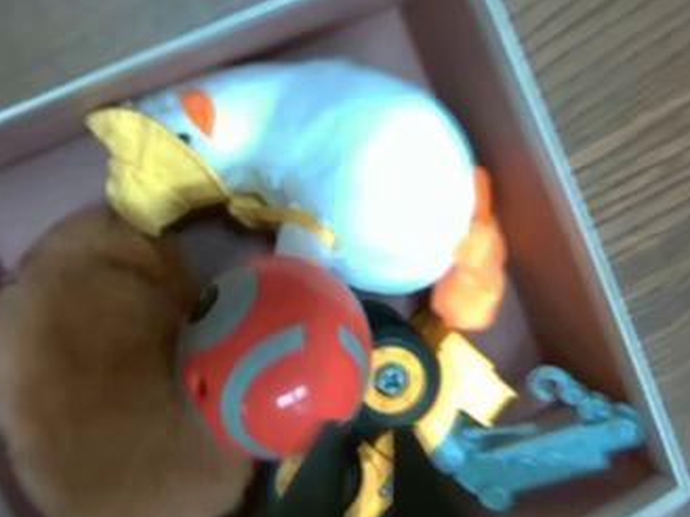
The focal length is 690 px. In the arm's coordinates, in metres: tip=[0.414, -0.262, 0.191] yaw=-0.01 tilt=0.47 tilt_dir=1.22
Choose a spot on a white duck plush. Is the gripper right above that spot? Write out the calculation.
White duck plush: at (318, 135)
Where the gripper would land: (312, 331)
Gap right in the image ≈ 0.005 m
Gap up in the image ≈ 0.055 m
Image right, in the arm's axes = (cos(yaw), sin(yaw)) = (cos(-0.01), sin(-0.01)) = (1.000, -0.010)
Image up, in the arm's axes = (-sin(yaw), cos(yaw)) = (0.010, 1.000)
Move = gap right × image right + gap up × image up = 0.005 × (1.000, -0.010) + 0.055 × (0.010, 1.000) = (0.006, 0.055) m
Goal = tip + move = (0.414, -0.262) + (0.006, 0.055) = (0.420, -0.207) m
Distance to move = √(0.006² + 0.055²) = 0.055 m
Lined up (within 0.02 m)? 0.055 ≥ 0.02, so no
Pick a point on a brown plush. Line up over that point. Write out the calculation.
Brown plush: at (127, 473)
Where the gripper would land: (312, 331)
Gap right in the image ≈ -0.052 m
Gap up in the image ≈ -0.046 m
Image right, in the arm's axes = (cos(yaw), sin(yaw)) = (cos(-0.01), sin(-0.01)) = (1.000, -0.010)
Image up, in the arm's axes = (-sin(yaw), cos(yaw)) = (0.010, 1.000)
Move = gap right × image right + gap up × image up = -0.052 × (1.000, -0.010) + (-0.046) × (0.010, 1.000) = (-0.052, -0.045) m
Goal = tip + move = (0.414, -0.262) + (-0.052, -0.045) = (0.362, -0.307) m
Distance to move = √((-0.052)² + (-0.045)²) = 0.069 m
Lined up before moving (within 0.02 m)? 0.069 ≥ 0.02, so no
